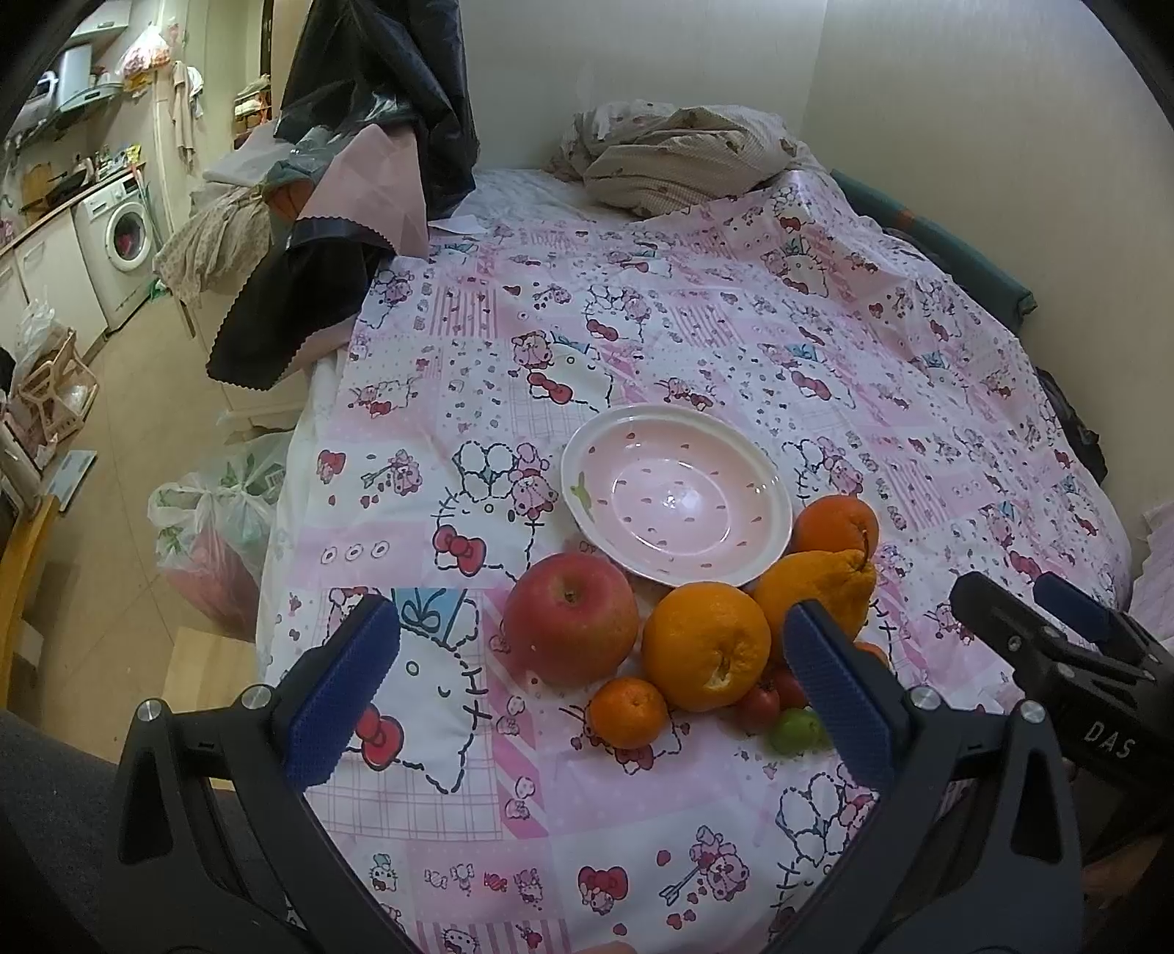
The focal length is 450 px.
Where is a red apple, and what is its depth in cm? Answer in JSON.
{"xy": [571, 618], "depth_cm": 23.5}
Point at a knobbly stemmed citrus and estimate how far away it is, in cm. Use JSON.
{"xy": [815, 584], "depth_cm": 25.4}
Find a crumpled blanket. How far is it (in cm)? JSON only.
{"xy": [676, 158], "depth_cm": 80.3}
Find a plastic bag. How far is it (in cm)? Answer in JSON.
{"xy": [213, 514], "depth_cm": 54.7}
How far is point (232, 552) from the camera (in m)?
0.532
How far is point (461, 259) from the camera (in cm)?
61.9
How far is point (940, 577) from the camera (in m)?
0.336
